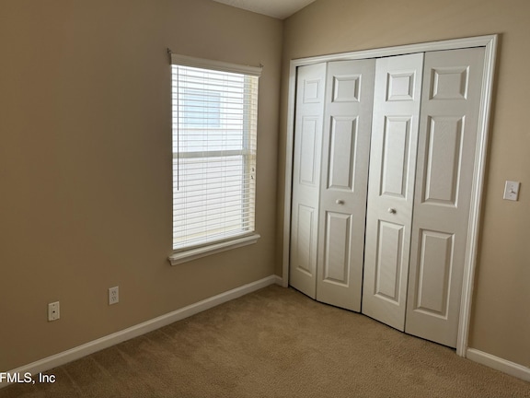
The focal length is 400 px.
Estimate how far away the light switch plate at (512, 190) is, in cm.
231.1
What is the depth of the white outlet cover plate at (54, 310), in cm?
231.2
